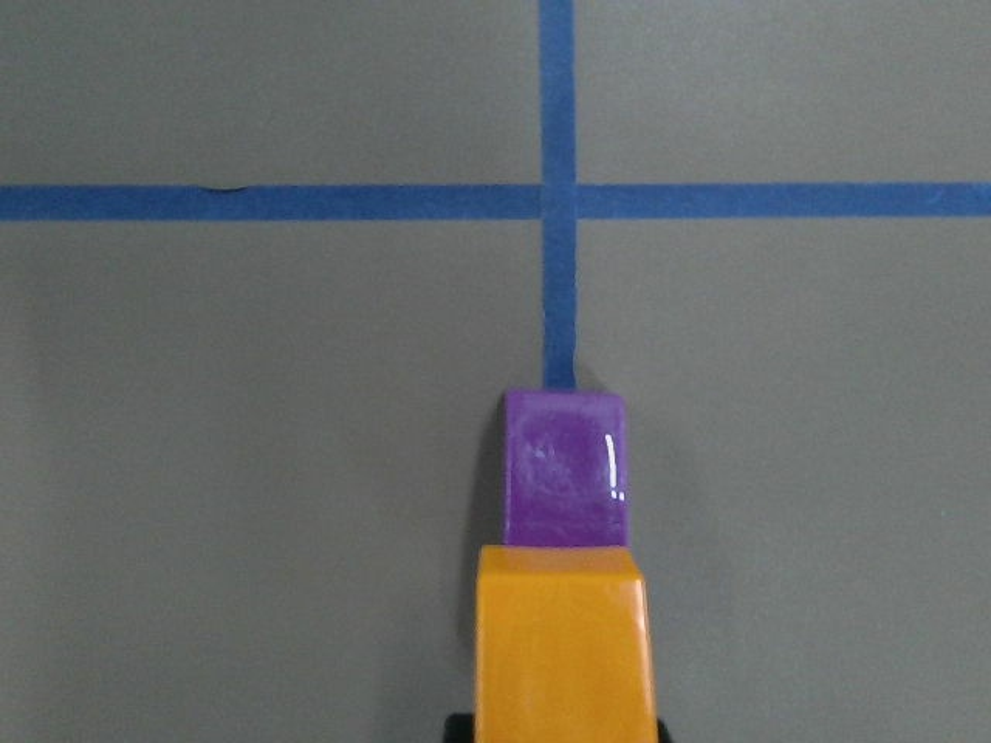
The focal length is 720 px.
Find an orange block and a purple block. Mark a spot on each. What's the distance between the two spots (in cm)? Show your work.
Orange block: at (561, 643), depth ≈ 14.0 cm
Purple block: at (564, 468), depth ≈ 19.3 cm
Gap across the image ≈ 2.7 cm
Depth gap = 19.3 - 14.0 = 5.3 cm
Distance = √(gap across the image² + depth gap²) = √(2.7² + 5.3²) = 5.9 cm
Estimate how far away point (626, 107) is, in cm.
20.7
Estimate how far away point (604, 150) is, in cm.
20.7
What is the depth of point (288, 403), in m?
0.209
